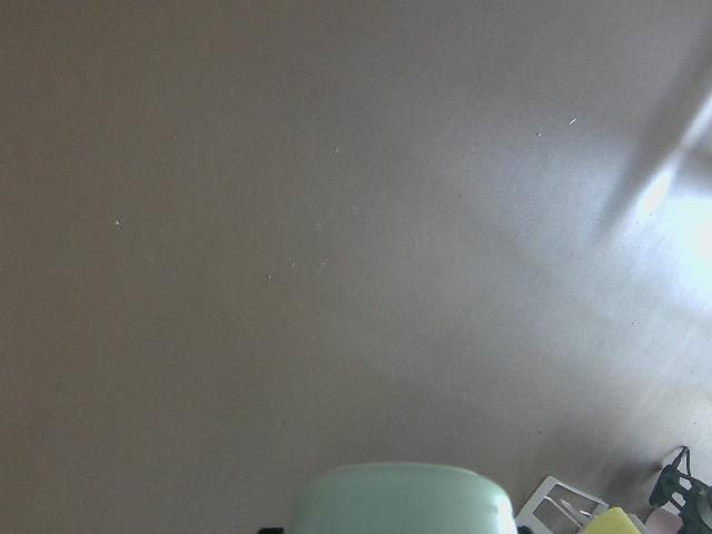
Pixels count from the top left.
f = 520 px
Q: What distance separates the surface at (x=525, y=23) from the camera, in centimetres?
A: Maybe 39.8 cm.
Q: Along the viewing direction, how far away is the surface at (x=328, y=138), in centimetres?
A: The depth is 35.3 cm.
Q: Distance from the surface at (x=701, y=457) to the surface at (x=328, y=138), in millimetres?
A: Estimated: 1126 mm.
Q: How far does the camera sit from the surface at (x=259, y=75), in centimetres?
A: It's about 31.4 cm away.
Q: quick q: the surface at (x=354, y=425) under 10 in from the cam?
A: nope
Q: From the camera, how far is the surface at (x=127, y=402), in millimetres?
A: 355 mm or so.
